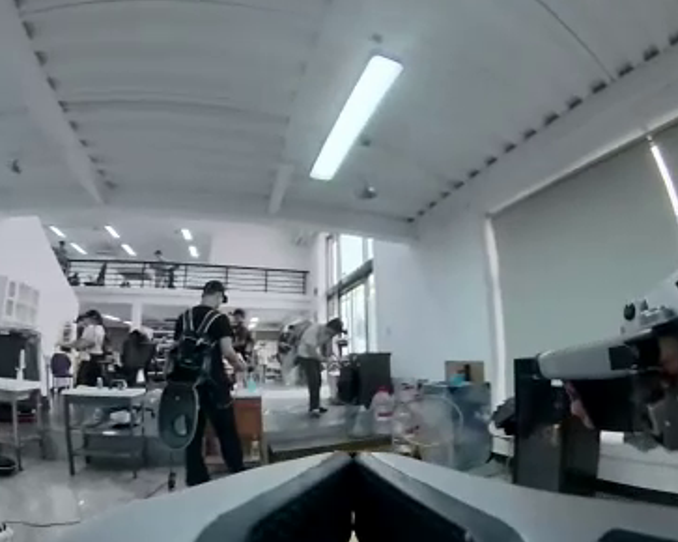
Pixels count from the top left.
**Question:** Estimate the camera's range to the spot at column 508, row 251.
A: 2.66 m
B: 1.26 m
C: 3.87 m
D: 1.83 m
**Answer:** A

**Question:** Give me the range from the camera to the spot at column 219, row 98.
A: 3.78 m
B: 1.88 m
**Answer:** B

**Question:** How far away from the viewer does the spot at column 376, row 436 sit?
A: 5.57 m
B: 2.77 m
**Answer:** B

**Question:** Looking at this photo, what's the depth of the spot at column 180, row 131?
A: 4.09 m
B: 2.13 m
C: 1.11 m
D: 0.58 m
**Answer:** B

